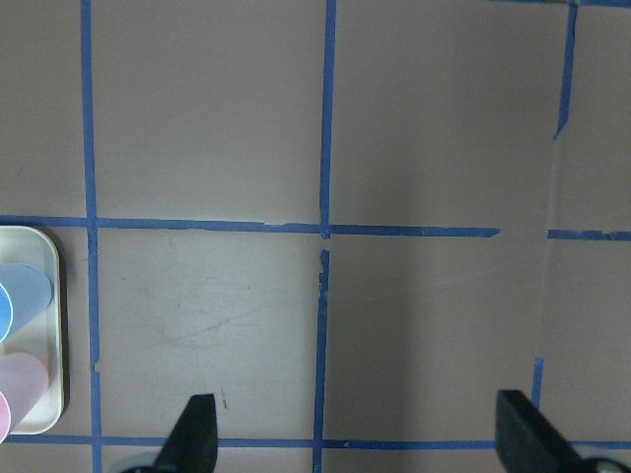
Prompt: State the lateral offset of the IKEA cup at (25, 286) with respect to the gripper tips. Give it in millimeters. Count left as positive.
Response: +280

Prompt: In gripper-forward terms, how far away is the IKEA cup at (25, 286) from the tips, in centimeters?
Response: 25.6

